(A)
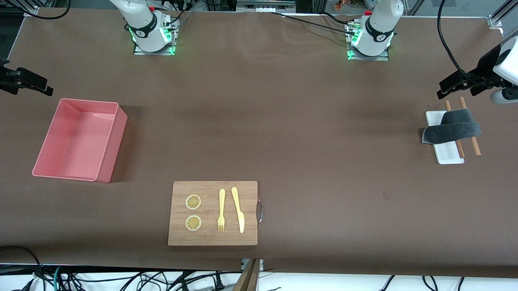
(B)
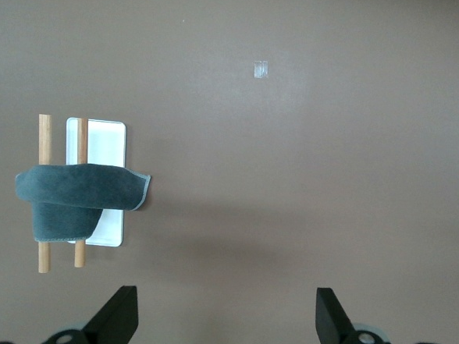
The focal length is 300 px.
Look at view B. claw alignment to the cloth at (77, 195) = 24 centimeters to the left / 1 centimeter up
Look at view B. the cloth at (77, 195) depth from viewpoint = 45 centimeters
